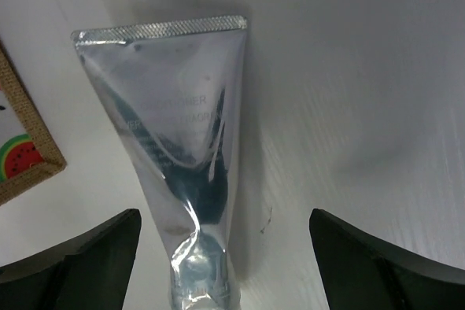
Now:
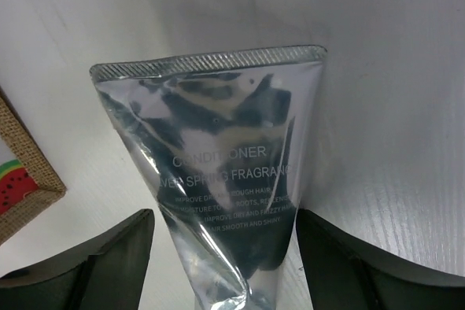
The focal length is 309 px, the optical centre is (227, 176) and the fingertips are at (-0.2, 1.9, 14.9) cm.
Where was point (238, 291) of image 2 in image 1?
[190, 227]
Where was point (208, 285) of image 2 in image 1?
[171, 227]
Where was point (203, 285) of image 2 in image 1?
[167, 228]
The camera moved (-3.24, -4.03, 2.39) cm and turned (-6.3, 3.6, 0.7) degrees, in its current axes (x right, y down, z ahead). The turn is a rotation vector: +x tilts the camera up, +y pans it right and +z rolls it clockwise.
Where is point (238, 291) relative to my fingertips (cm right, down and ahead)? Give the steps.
In image 1: (190, 227)
Lens distortion: small
Corrected for the turn = (190, 227) rotated by (6.3, -3.6, -0.7) degrees = (171, 193)
Shift in y = 193 − 291 = -98 px
Pixels from centre = 193 − 176 = 17 px
Depth = (focal length × move down − pixels from centre × move ahead) / shift = (309 × (-4.03) − 17 × 2.39) / (-98) = (-1245.27 − 40.63) / (-98) = -1285.9 / (-98) = 13.1 cm
Right of the camera = (x − centre x) × depth / focal length = (238 − 227) × 13.1 / 309 = 0.5 cm
Down from the camera = (y − centre y) × depth / focal length = (291 − 176) × 13.1 / 309 = 4.9 cm
Offset = (right, down, depth) − fingertips = (0.5, 4.9, 13.1) − (-0.2, 1.9, 14.9) = (0.7, 3.0, -1.8) cm
Would the fingertips close on that exact spot? maybe
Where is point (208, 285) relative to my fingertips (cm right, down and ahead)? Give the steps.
In image 1: (171, 227)
Lens distortion: small
Corrected for the turn = (171, 227) rotated by (6.3, -3.6, -0.7) degrees = (152, 194)
Shift in y = 194 − 285 = -91 px
Pixels from centre = 194 − 176 = 18 px
Depth = (focal length × move down − pixels from centre × move ahead) / shift = (309 × (-4.03) − 18 × 2.39) / (-91) = (-1245.27 − 43.02) / (-91) = -1288.29 / (-91) = 14.2 cm
Right of the camera = (x − centre x) × depth / focal length = (208 − 227) × 14.2 / 309 = -0.9 cm
Down from the camera = (y − centre y) × depth / focal length = (285 − 176) × 14.2 / 309 = 5.0 cm
Offset = (right, down, depth) − fingertips = (-0.9, 5.0, 14.2) − (-0.2, 1.9, 14.9) = (-0.7, 3.1, -0.7) cm
Would the fingertips close on that exact spot? maybe
